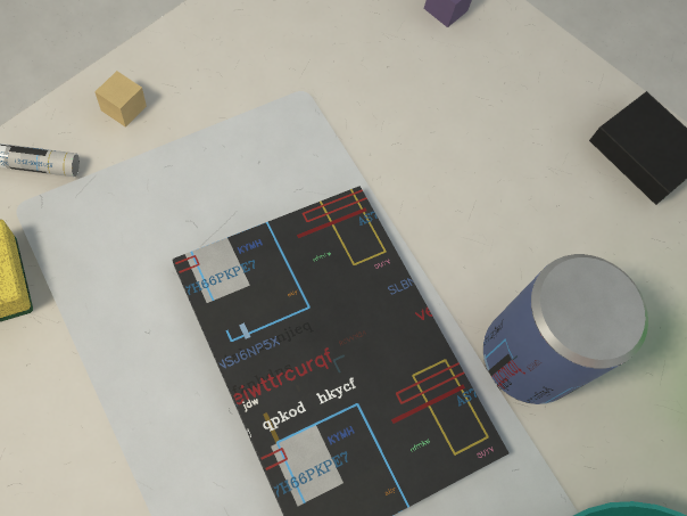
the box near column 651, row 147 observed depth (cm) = 60.3
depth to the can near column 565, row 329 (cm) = 43.0
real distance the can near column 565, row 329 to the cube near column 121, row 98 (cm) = 37.3
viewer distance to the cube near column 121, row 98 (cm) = 56.0
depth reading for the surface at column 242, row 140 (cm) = 58.5
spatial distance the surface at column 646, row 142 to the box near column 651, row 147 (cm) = 0.5
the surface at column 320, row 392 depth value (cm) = 49.8
